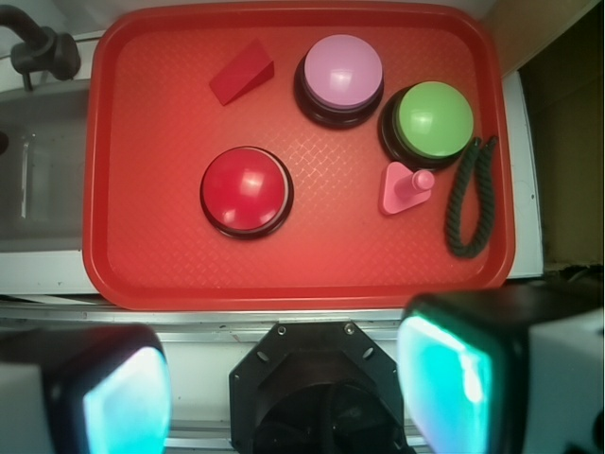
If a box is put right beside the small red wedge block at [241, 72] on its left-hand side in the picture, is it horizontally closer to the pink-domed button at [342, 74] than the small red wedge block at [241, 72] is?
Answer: No
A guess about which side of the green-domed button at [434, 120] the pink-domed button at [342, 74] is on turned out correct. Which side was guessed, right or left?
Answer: Left
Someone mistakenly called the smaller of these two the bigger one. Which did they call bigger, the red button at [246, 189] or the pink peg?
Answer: The pink peg
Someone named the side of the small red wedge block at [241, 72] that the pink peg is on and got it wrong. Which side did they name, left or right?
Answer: Left
